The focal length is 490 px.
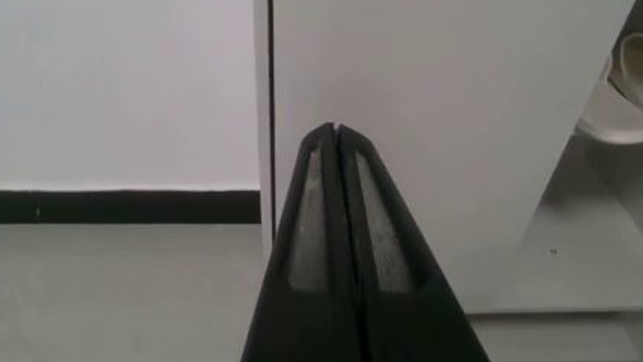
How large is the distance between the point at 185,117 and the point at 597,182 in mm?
613

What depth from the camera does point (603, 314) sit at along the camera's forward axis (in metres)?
0.72

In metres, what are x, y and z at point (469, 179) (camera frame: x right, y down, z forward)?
(0.128, -0.002, 0.438)

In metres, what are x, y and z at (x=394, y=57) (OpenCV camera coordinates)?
(0.051, -0.087, 0.348)

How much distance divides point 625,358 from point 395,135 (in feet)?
1.76

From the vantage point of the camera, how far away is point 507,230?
0.49m

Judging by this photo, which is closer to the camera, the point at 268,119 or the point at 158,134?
the point at 268,119

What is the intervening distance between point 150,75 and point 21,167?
28.1 cm

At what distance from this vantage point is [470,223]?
1.564 ft

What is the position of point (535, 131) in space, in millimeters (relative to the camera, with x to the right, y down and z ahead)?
(172, -40, 407)

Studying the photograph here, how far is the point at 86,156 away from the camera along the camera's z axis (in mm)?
737

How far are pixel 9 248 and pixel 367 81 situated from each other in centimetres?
69.9

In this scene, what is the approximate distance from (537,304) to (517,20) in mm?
381

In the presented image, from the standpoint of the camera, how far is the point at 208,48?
630 millimetres

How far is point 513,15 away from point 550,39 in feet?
0.12

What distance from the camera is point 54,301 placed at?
71.1 cm

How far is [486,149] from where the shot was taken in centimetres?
41.5

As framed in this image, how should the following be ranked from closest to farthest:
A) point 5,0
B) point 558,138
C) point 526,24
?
1. point 526,24
2. point 558,138
3. point 5,0

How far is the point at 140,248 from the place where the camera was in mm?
783

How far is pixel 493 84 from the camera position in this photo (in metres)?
0.37

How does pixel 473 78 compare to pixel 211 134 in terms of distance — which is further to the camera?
pixel 211 134

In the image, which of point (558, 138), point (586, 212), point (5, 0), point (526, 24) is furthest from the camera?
point (586, 212)

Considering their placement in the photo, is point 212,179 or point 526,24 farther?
point 212,179
